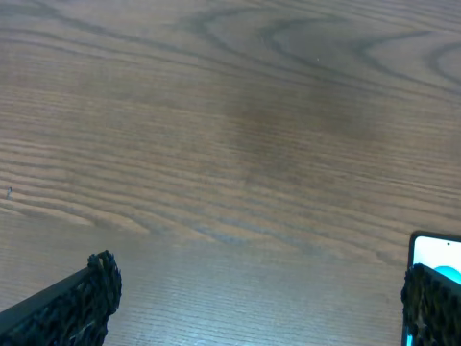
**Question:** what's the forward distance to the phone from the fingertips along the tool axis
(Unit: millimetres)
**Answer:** 183

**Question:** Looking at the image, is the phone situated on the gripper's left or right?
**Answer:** right

